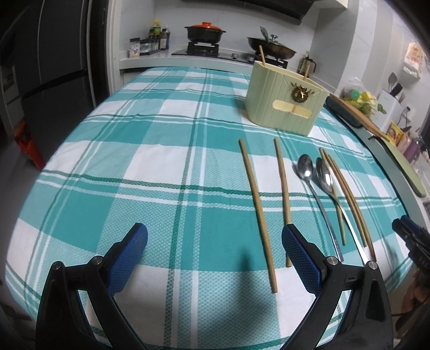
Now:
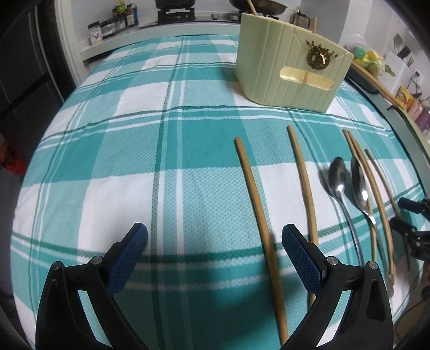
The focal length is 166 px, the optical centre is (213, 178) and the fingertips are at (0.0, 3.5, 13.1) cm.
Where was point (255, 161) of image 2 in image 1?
[250, 152]
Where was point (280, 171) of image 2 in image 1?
[265, 159]
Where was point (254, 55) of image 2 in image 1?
[258, 91]
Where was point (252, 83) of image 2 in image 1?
[254, 110]
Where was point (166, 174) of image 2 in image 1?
[196, 148]
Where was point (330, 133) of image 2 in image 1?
[307, 148]
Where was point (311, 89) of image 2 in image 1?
[294, 116]
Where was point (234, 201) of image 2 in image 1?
[235, 167]
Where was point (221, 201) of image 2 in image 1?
[228, 165]
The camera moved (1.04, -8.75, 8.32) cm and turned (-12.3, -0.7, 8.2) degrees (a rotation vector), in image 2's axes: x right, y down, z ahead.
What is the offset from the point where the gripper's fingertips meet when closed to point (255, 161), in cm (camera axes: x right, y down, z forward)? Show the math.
Same point in image 1: (250, 152)
Lens distortion: small
With the camera's turn undone = (250, 152) rotated by (12.3, 0.7, -8.2) degrees = (248, 108)
Parallax in y = 108 − 161 = -53 px
Pixels from centre = 108 − 178 = -70 px
Depth = (focal length × move down − pixels from centre × move ahead) ÷ parallax = (166 × (-8.75) − (-70) × 8.32) ÷ (-53) = (-1452.5 − (-582.4)) ÷ (-53) = -870.1 ÷ (-53) = 16.4 cm
Right of the camera = (x − centre x) × depth ÷ focal length = (255 − 213) × 16.4 ÷ 166 = 4.1 cm
Down from the camera = (y − centre y) × depth ÷ focal length = (161 − 178) × 16.4 ÷ 166 = -1.7 cm
From the fingertips = (right, down, depth) − fingertips = (4.1, -1.7, 16.4) − (0.0, 3.5, 13.1) = (4.1, -5.2, 3.3) cm
If I closed now, would that point be between the fingertips? no
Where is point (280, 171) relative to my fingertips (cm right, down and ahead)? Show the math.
Same point in image 1: (265, 159)
Lens distortion: small
With the camera's turn undone = (265, 159) rotated by (12.3, 0.7, -8.2) degrees = (264, 113)
Parallax in y = 113 − 171 = -58 px
Pixels from centre = 113 − 178 = -65 px
Depth = (focal length × move down − pixels from centre × move ahead) ÷ parallax = (166 × (-8.75) − (-65) × 8.32) ÷ (-58) = (-1452.5 − (-540.8)) ÷ (-58) = -911.7 ÷ (-58) = 15.7 cm
Right of the camera ≈ 6.7 cm
Down from the camera ≈ -0.7 cm
From the fingertips = (right, down, depth) − fingertips = (6.7, -0.7, 15.7) − (0.0, 3.5, 13.1) = (6.7, -4.2, 2.6) cm
If I closed now, would that point be between the fingertips? no
